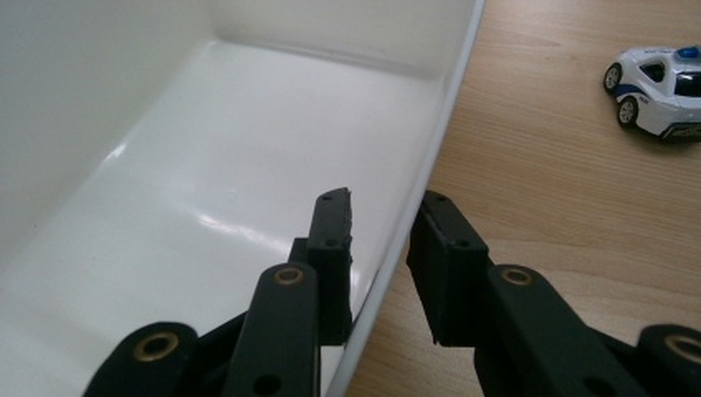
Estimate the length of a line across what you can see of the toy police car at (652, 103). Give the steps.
Actual size ≈ 4.6 cm
Opposite edges: (652, 48), (652, 133)
Apparent size = 133 − 48 = 85 px
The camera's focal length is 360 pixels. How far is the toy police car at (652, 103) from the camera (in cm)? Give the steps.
Distance = focal length × actual size ÷ apparent size = 360 × 4.6 ÷ 85 = 19.5 cm
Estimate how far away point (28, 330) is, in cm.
16.9
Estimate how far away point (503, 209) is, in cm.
18.1
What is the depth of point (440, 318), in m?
0.08
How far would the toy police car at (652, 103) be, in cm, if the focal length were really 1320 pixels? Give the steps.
Distance = focal length × actual size ÷ apparent size = 1320 × 4.6 ÷ 85 = 71.4 cm
